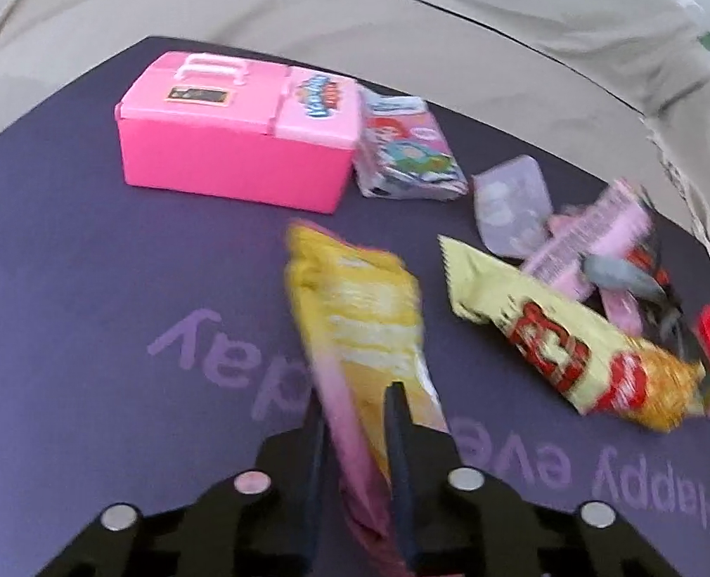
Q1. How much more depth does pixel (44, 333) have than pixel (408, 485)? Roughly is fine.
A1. 0.05 m

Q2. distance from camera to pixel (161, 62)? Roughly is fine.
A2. 0.18 m

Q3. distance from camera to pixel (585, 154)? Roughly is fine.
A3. 0.45 m

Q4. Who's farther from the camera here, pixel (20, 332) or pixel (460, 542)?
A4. pixel (20, 332)

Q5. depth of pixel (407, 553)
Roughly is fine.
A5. 0.07 m

